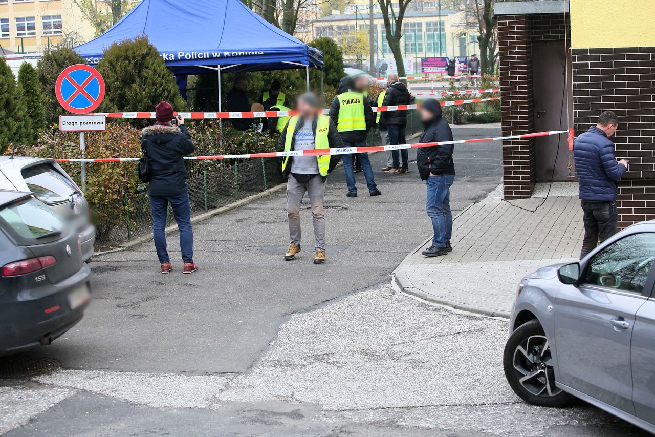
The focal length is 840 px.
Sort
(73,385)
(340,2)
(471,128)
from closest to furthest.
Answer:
(73,385), (471,128), (340,2)

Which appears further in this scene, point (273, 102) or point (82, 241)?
point (273, 102)

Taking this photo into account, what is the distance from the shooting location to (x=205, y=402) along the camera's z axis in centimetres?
540

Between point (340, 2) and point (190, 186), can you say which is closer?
point (190, 186)

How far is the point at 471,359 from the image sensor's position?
6.25 meters

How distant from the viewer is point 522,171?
44.7 ft

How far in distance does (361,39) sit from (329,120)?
68.6m

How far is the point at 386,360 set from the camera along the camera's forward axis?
6301mm

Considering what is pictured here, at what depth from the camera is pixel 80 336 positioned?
23.1 feet

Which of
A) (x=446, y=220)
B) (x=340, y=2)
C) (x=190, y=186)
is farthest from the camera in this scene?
(x=340, y=2)

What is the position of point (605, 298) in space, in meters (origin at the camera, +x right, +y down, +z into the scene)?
(1.50, 0.43, 4.52)

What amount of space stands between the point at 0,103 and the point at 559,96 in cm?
980

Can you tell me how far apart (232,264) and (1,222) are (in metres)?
4.37

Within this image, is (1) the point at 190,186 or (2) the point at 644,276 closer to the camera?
(2) the point at 644,276

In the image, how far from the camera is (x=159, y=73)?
48.9 feet

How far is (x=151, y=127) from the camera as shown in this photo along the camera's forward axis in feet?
29.8

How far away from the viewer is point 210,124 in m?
16.0

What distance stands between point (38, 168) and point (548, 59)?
9.35m

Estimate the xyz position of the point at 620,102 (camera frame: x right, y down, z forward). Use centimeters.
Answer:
(359, -142, 1024)

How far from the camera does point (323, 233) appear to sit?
9898mm

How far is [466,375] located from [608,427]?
1232 mm

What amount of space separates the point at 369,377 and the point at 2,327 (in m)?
2.51

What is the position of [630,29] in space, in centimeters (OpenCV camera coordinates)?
(367, -228, 1011)
